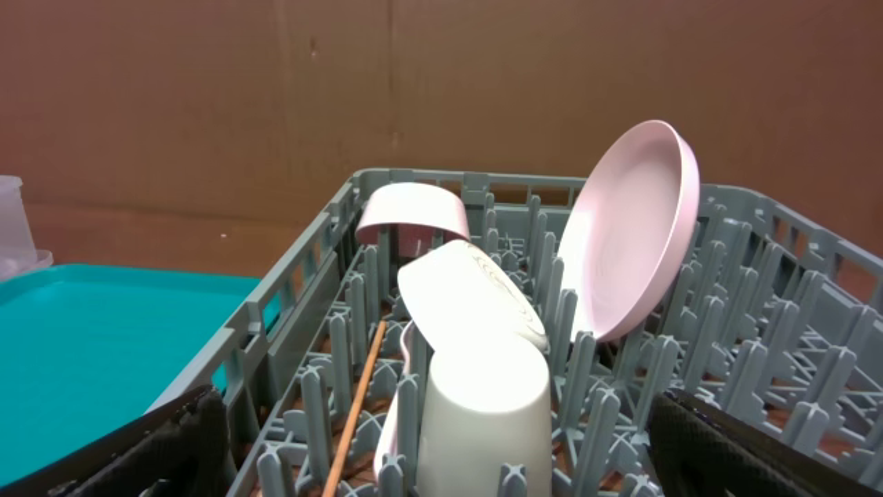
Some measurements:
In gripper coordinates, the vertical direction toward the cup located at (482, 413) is down.
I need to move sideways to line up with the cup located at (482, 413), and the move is 1.9 centimetres right.
